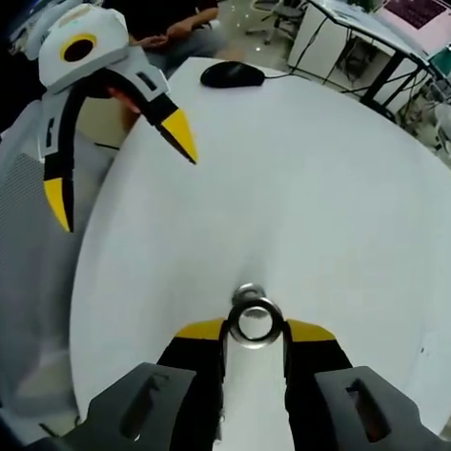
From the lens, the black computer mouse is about 25.4 cm away.
